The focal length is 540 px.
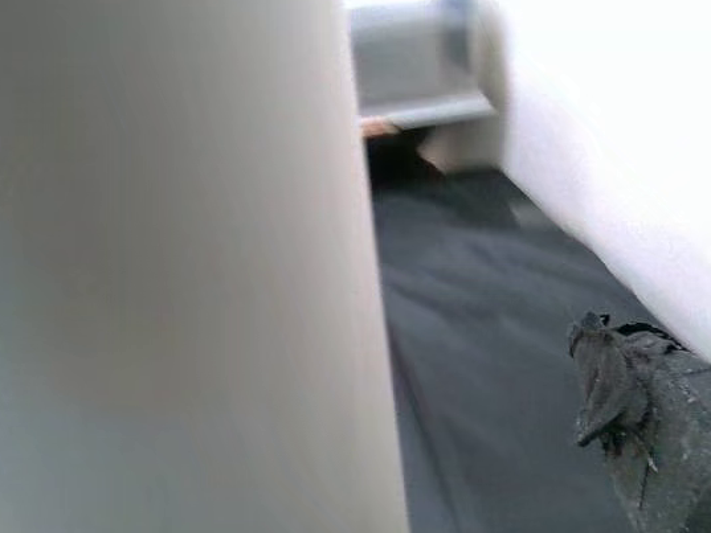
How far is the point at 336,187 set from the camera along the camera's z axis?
4.9cm

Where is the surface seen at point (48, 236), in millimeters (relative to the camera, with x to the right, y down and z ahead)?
(-31, -3, 53)

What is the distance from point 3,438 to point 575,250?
0.513m

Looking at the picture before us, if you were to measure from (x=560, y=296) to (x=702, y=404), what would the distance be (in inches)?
15.71

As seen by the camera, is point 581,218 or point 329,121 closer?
point 329,121

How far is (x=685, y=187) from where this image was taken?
1.287 feet

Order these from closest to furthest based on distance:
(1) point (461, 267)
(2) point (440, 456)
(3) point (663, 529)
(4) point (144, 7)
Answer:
(4) point (144, 7), (3) point (663, 529), (2) point (440, 456), (1) point (461, 267)

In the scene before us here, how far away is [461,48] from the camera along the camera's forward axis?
2.175ft

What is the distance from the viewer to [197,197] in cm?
4.1

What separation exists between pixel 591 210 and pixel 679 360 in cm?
48.5

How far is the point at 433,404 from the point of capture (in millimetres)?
353

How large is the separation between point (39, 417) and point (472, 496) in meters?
0.286

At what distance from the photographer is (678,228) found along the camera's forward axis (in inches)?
16.01

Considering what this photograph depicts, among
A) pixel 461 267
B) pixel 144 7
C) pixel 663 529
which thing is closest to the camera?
pixel 144 7

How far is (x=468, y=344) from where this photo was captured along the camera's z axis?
0.404m

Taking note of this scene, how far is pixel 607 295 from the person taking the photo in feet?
1.429

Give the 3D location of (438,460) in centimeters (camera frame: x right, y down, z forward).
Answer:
(4.9, 11.4, 31.5)

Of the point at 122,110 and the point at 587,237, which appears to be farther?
the point at 587,237

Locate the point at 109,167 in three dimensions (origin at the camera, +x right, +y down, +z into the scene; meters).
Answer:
(-0.018, -0.007, 0.040)

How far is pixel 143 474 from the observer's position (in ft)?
0.149

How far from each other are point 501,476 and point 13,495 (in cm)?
29.3

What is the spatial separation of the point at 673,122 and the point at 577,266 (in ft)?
0.455
